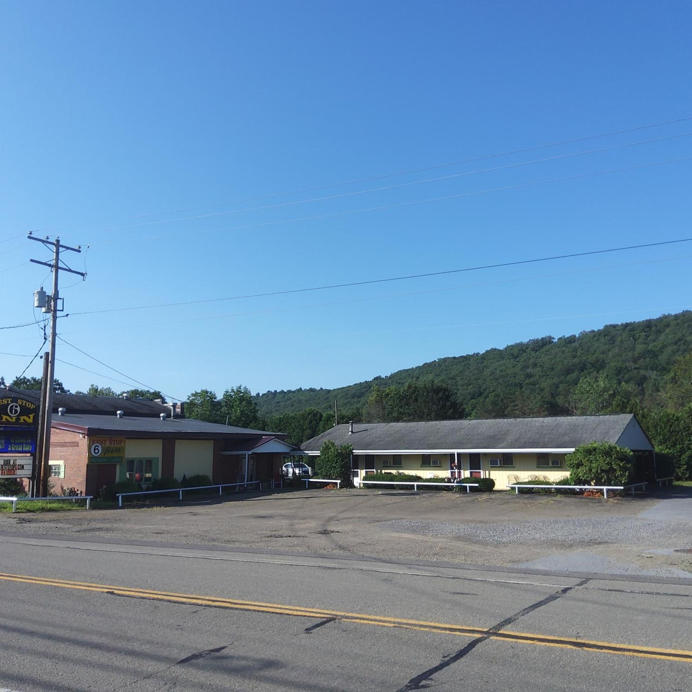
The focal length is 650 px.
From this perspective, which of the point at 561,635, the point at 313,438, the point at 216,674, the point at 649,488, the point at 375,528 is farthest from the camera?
the point at 313,438

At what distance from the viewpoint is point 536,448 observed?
36.4m

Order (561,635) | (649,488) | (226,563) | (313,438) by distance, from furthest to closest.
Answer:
1. (313,438)
2. (649,488)
3. (226,563)
4. (561,635)

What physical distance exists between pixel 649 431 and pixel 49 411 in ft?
132

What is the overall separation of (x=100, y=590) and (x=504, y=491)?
101 ft

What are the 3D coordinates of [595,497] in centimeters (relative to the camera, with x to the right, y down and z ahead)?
(1209, 732, 3172)

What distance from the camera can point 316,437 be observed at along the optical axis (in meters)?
50.7

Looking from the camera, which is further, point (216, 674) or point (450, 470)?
point (450, 470)

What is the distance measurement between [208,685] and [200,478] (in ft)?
107

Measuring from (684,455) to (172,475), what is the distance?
1381 inches

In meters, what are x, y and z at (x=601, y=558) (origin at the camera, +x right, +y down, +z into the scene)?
(5.36, 4.46, 13.70)

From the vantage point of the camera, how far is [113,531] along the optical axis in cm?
1973

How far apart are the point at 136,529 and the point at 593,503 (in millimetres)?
19169

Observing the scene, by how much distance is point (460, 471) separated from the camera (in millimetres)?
40562

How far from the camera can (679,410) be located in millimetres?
57188

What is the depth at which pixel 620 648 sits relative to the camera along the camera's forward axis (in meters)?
6.61

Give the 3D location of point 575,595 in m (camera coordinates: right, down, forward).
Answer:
(3.34, 3.63, 9.52)

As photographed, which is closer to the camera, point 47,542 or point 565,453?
point 47,542

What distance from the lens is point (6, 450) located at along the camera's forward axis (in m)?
29.6

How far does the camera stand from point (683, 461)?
152 ft

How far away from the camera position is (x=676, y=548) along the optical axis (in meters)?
15.1

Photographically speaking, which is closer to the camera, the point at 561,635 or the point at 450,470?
the point at 561,635

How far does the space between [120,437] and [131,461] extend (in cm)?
193
